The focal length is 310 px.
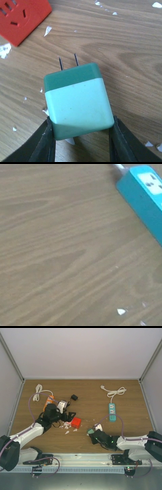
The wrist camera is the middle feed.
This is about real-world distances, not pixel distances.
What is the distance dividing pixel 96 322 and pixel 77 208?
0.460 ft

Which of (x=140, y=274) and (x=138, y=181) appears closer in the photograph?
(x=140, y=274)

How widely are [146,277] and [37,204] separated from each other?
0.476ft

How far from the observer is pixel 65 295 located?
0.28 m

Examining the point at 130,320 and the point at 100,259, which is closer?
the point at 130,320

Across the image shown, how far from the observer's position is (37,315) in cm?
25.9

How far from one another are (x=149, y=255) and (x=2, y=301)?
198mm

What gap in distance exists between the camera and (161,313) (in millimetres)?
332

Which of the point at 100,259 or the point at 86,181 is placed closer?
the point at 100,259

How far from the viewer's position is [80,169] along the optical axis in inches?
16.38

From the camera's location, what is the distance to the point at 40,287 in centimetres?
27.7

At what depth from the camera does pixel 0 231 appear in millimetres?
293

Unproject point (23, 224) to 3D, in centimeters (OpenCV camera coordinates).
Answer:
(-5.8, -2.1, 31.2)

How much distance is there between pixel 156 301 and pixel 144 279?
0.087ft

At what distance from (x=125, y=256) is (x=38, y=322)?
0.14m

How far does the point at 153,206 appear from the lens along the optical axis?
398 millimetres

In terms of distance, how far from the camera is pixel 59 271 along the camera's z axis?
0.980 feet

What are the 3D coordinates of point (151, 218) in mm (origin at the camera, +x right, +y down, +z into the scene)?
(87, -32, 403)

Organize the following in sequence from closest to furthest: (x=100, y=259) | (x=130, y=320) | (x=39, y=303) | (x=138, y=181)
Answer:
(x=39, y=303) < (x=130, y=320) < (x=100, y=259) < (x=138, y=181)

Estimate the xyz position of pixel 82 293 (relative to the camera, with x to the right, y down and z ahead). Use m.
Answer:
(0.001, 0.046, 0.296)

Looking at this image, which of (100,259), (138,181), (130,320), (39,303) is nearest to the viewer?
(39,303)

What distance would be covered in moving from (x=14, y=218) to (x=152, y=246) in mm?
177

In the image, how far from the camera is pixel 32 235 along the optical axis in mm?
309
